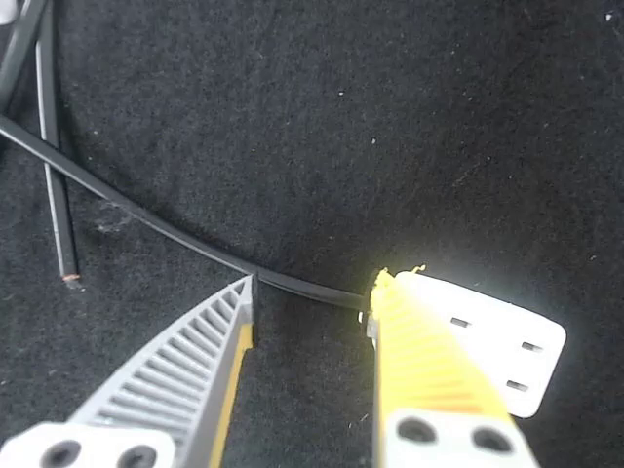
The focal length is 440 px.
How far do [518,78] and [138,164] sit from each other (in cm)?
12.0

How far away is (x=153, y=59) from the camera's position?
0.132 m

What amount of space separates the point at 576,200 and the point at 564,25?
5.5cm

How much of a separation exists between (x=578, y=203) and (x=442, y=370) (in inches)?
3.51

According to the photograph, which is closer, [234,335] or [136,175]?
[234,335]

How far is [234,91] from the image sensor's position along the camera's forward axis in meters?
0.134

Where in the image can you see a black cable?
(146, 219)

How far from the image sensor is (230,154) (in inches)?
5.34

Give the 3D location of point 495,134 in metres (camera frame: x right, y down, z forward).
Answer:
(0.061, -0.029, 0.140)

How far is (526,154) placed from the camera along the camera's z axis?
5.54 inches

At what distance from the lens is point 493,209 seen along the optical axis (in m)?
0.142

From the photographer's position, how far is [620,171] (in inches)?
5.64

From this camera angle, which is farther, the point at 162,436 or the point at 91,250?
the point at 91,250

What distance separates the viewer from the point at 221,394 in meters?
0.085

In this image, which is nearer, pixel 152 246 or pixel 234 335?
pixel 234 335

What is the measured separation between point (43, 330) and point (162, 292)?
0.124 ft

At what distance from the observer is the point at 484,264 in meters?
0.143

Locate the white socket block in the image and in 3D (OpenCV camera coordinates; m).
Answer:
(491, 341), at (0.053, 0.031, 0.123)

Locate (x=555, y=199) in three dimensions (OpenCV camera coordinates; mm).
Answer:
(81, -9, 143)
